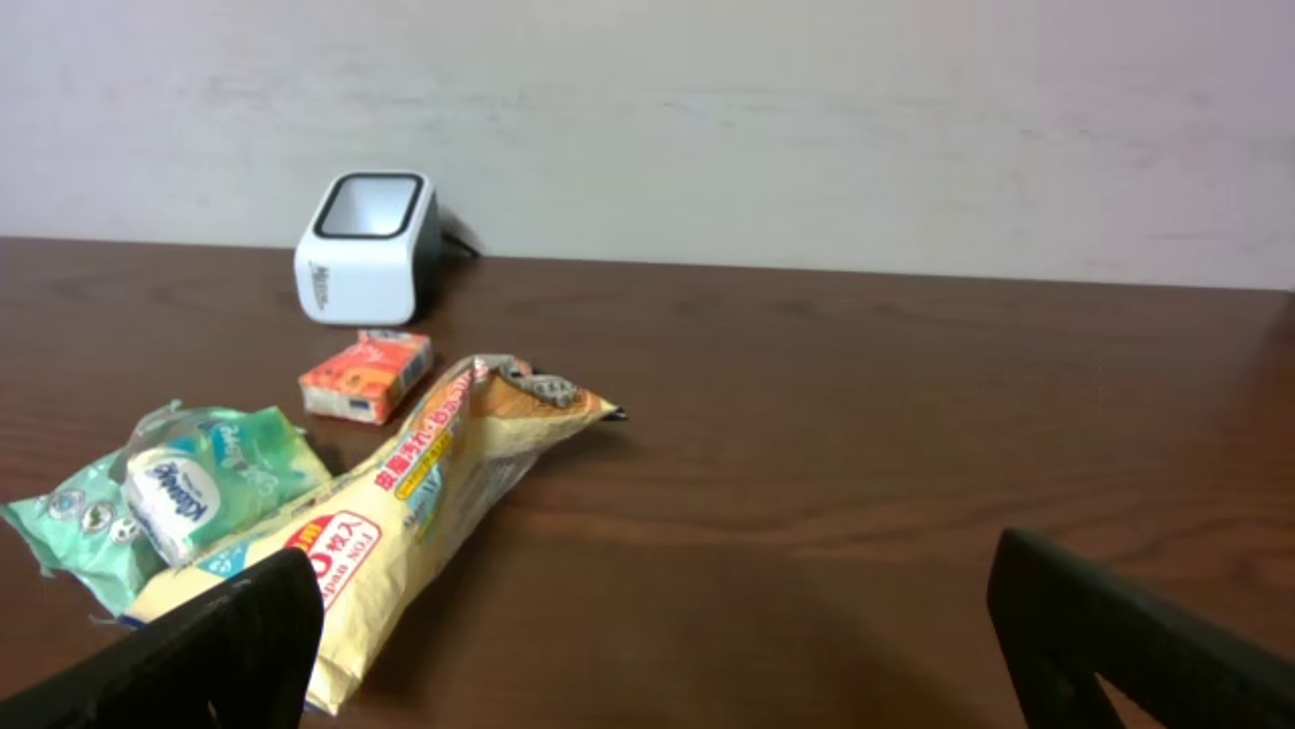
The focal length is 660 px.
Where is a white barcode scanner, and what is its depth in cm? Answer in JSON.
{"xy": [371, 239], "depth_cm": 47.7}
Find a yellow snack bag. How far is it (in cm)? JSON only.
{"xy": [379, 527], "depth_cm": 23.3}
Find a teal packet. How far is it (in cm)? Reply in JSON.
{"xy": [223, 474], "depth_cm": 28.9}
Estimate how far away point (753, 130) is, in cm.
54.8
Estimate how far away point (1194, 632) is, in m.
0.063
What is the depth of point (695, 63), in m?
0.525
